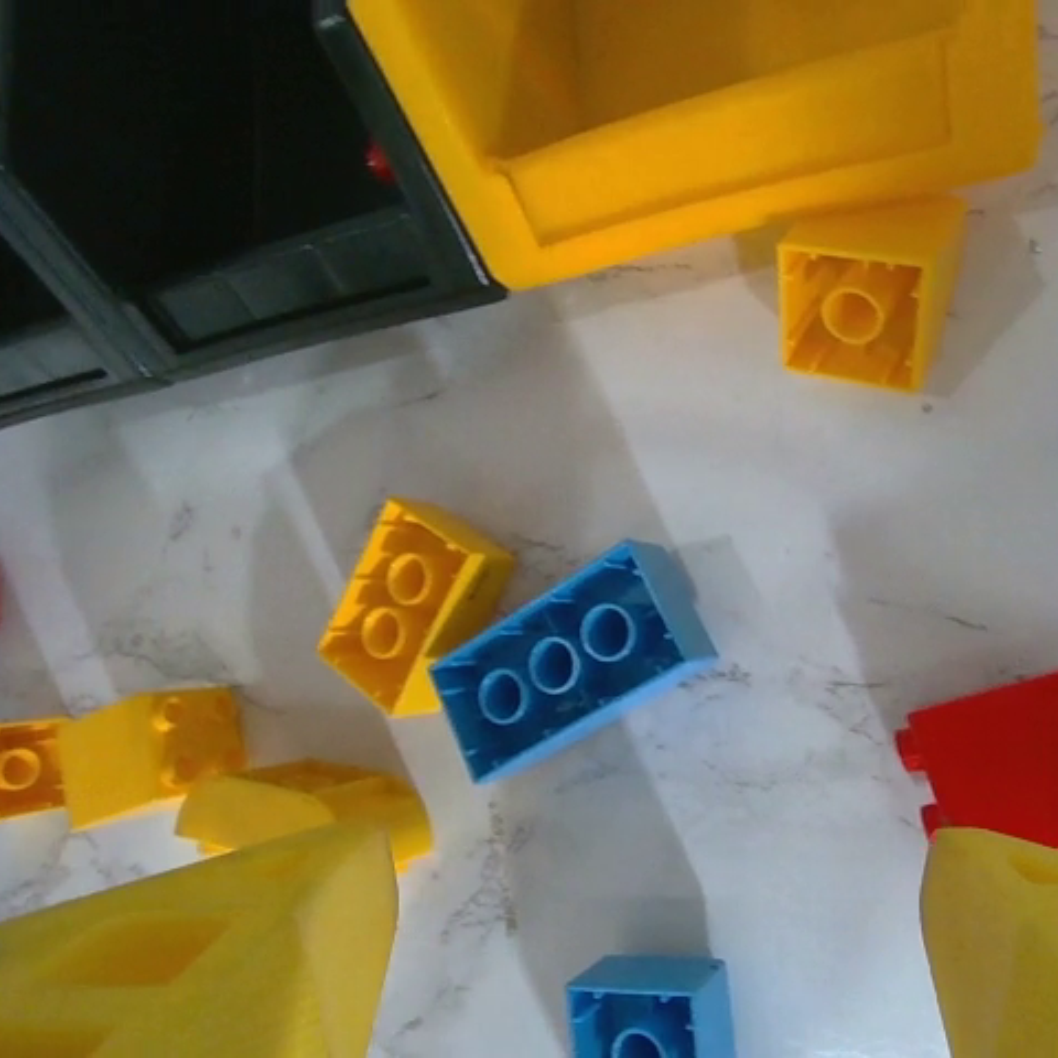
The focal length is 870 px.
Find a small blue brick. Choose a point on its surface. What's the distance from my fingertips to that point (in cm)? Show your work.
Where the fingertips would meet: at (659, 871), depth ≈ 9.3 cm
Small blue brick: at (644, 1010), depth ≈ 18.9 cm
Ahead = object depth − fingertip depth = 18.9 − 9.3 = 9.6 cm
Right of the fingertips ≈ -0.3 cm
Down from the fingertips ≈ 6.8 cm
Straight-line distance = √(ahead² + right² + down²) = √(9.6² + (-0.3)² + 6.8²) = 11.8 cm
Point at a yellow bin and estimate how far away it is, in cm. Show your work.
Position in the image: (721, 155)
Edges: (424, 144), (1039, 144)
Size in pixels = 1039 − 424 = 615 px
Physical size ≈ 12.4 cm
Distance = focal length × physical size ÷ size in pixels = 870 × 12.4 ÷ 615 = 17.5 cm
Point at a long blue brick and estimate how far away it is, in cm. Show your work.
Position in the image: (571, 657)
Edges: (536, 598), (605, 723)
Size in pixels = √((605 − 536)² + (723 − 598)²) = 143 px
Physical size ≈ 3.4 cm
Distance = focal length × physical size ÷ size in pixels = 870 × 3.4 ÷ 143 = 20.7 cm
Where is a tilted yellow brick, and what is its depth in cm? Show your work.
Position in the image: (413, 602)
Edges: (369, 697), (458, 518)
Size in pixels = √((458 − 369)² + (697 − 518)²) = 200 px
Physical size ≈ 5.1 cm
Distance = focal length × physical size ÷ size in pixels = 870 × 5.1 ÷ 200 = 22.2 cm
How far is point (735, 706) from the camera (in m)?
0.206
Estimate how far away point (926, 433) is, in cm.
19.3
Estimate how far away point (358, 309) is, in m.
0.223
